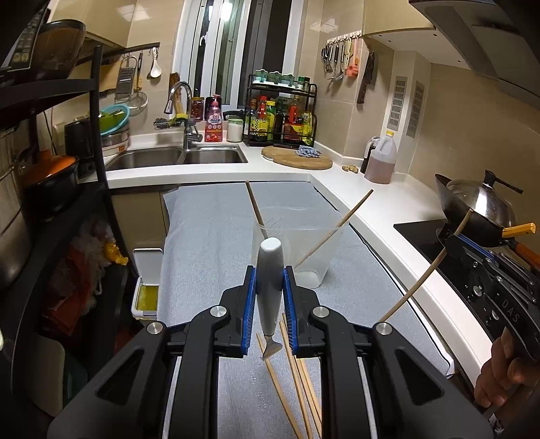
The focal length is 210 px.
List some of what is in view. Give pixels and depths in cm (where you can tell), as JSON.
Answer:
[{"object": "white-handled utensil", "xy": [269, 270], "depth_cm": 10.8}, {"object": "white counter", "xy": [381, 209], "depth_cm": 61.9}, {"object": "black shelf", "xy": [97, 133]}, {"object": "wok", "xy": [479, 209]}, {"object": "sink", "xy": [179, 157]}, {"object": "clear plastic container", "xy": [297, 250]}]

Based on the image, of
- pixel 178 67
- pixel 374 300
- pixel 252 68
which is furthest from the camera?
pixel 252 68

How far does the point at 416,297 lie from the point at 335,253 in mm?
229

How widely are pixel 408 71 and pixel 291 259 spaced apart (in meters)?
1.040

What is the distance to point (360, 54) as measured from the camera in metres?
0.658

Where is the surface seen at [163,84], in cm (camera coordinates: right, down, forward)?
(-61.9, -77.9, 89.5)

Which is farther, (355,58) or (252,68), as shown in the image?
(252,68)

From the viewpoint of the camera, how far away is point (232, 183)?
0.753 meters

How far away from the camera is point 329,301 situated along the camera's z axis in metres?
0.367

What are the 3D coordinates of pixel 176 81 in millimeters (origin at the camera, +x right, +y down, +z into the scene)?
(-567, -830, 952)

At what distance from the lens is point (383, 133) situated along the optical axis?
89.0 centimetres

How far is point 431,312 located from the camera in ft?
0.987

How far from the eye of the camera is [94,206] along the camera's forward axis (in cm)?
51.1

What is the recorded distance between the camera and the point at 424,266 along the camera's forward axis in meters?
0.391

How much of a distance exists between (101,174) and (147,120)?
62.5 cm

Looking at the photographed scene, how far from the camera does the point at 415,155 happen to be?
85.8cm

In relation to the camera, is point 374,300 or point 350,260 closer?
point 374,300

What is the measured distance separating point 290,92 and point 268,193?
739mm
